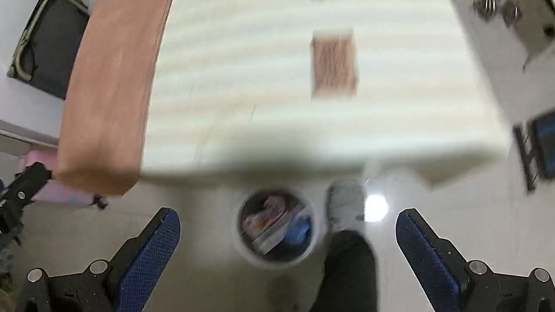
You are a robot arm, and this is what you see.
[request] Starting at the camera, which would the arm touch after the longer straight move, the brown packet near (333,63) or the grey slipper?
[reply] The grey slipper.
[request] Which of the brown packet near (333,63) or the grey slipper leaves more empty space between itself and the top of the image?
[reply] The grey slipper.
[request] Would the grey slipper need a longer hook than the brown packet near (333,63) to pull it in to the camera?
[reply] Yes.
